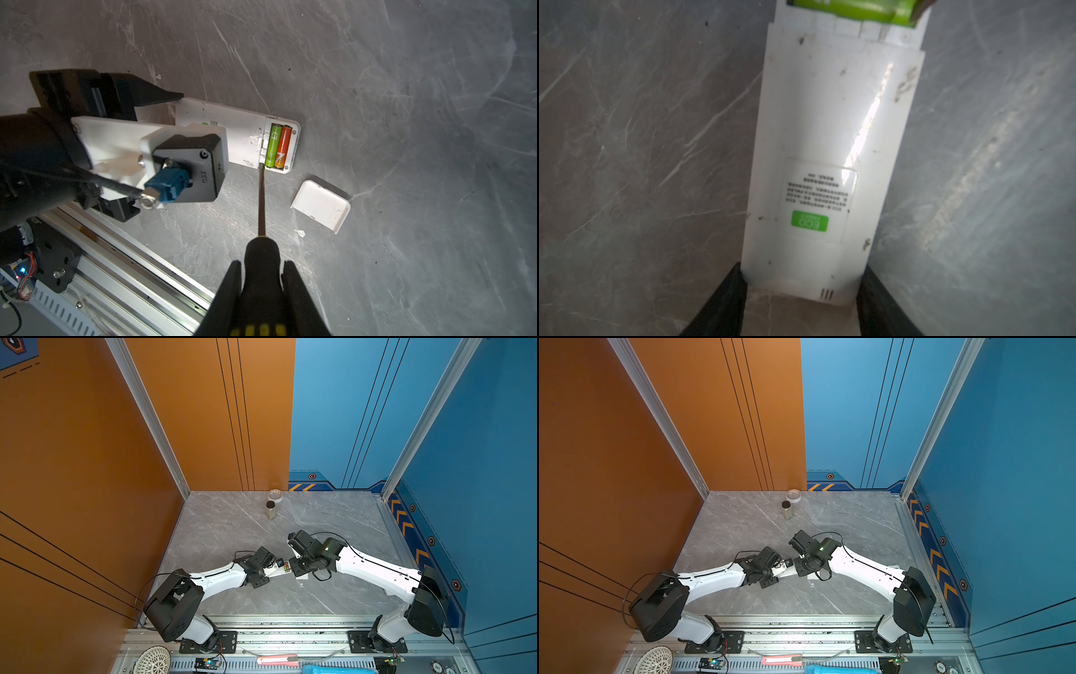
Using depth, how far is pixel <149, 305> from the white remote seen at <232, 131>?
around 10.1 inches

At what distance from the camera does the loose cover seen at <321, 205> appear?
around 8.3 inches

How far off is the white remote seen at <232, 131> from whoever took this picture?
around 8.0 inches

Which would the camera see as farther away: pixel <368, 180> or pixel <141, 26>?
pixel <141, 26>

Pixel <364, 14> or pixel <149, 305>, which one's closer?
pixel <364, 14>

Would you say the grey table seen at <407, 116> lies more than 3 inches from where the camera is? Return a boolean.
true

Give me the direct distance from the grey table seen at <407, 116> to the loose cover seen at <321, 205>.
around 4.9 inches

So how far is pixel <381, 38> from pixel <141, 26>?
around 11.1 inches

